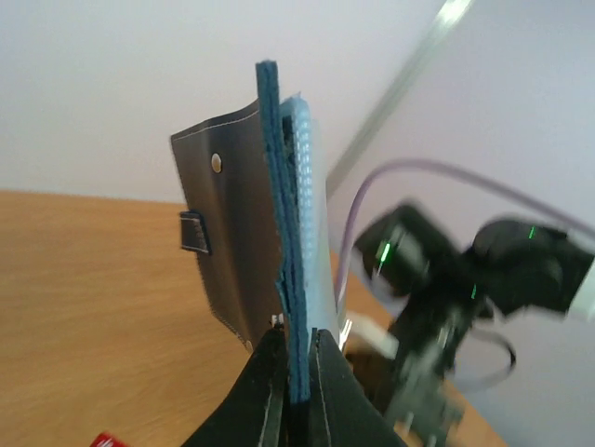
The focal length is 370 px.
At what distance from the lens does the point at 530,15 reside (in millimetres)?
713

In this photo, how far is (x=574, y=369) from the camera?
0.660 meters

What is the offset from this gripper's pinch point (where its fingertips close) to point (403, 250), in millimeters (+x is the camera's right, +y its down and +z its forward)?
(90, -9, 206)

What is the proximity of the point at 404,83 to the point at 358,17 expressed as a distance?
238 mm

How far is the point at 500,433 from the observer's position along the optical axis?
2.400ft

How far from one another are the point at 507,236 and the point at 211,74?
486 mm

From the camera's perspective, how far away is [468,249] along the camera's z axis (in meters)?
0.317

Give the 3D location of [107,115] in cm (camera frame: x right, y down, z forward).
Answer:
(-27.3, -15.2, 52.6)

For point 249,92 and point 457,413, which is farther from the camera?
point 249,92

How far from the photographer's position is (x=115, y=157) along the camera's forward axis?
1.900ft

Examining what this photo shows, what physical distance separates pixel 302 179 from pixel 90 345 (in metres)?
0.419

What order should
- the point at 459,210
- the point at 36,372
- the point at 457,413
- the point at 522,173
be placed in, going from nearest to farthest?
the point at 457,413 < the point at 36,372 < the point at 522,173 < the point at 459,210

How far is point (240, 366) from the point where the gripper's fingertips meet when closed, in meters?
0.431

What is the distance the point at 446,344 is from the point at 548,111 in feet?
2.065

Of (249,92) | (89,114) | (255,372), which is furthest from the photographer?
(249,92)

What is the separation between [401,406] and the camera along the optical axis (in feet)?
0.752

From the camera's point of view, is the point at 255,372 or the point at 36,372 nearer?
the point at 255,372

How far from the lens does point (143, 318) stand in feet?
1.518

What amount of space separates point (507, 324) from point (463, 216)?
0.768 ft

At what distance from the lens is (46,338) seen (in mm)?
378

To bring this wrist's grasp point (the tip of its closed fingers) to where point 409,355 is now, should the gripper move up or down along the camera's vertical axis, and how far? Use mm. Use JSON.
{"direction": "down", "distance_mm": 69}

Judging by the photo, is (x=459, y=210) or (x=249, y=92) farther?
(x=459, y=210)

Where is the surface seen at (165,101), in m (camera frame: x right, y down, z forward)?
(-0.202, -0.186, 0.564)

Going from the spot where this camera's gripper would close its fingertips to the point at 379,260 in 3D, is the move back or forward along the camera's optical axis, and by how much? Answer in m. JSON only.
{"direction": "forward", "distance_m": 0.207}

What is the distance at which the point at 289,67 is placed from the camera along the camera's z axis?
2.191ft

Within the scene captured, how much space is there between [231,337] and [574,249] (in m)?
0.418

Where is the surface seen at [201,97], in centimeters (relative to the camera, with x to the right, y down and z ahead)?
(-15.4, -20.3, 59.9)
